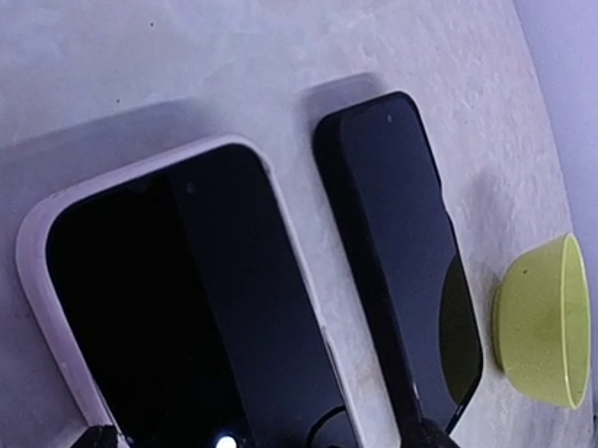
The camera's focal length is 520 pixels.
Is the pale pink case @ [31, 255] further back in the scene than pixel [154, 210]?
No
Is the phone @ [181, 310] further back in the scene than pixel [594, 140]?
No
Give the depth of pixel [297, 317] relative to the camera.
14cm
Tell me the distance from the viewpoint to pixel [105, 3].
12cm
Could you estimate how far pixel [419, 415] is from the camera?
20cm
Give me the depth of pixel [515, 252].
37cm
